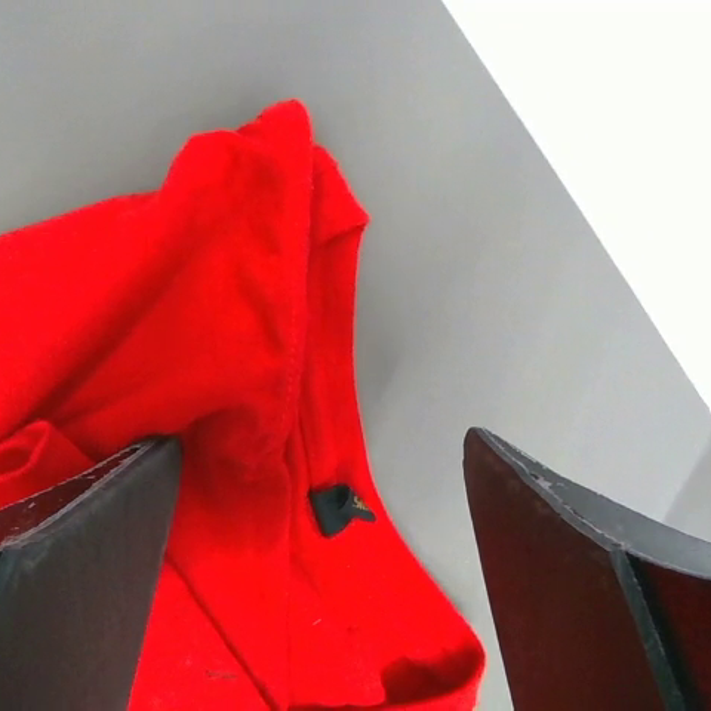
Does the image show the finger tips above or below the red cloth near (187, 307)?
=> Below
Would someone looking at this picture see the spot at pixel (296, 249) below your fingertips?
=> No
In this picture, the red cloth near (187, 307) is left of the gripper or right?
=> Left
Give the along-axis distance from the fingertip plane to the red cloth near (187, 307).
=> 0.7in
